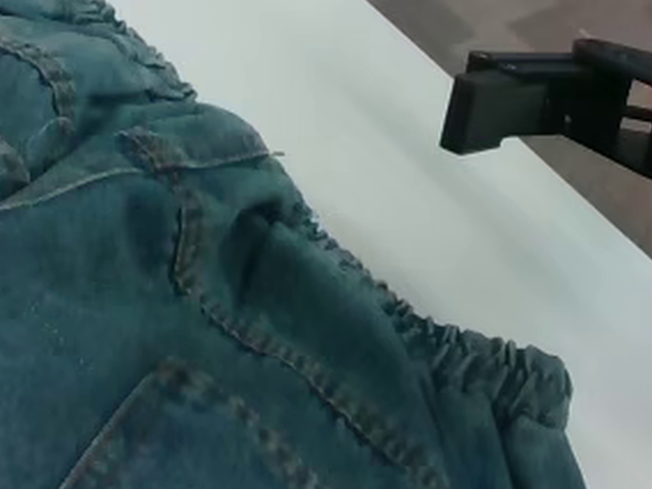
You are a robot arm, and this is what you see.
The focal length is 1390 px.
**Which one is less deep in the scene, pixel (21, 281) or pixel (451, 377)? Reply in plain English.**
Pretty sure it's pixel (21, 281).

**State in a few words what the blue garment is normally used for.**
Wearing as clothing

**Quick one: pixel (327, 455) or pixel (476, 269), which is farther out from the camera? Reply in plain English.**
I think pixel (476, 269).

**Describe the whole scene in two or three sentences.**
A blue denim garment with a gathered elastic edge and visible stitched seams lies on a white surface. A black gripper reaches in from the upper right, above the surface and not touching the fabric. A brownish-grey floor is visible beyond the edge of the white surface.

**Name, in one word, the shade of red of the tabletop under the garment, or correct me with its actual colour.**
White

**What's the as-the-crow-flies distance from pixel (343, 329) to the waistband at (356, 336) in millimeters? Reply in plain English.**
~5 mm

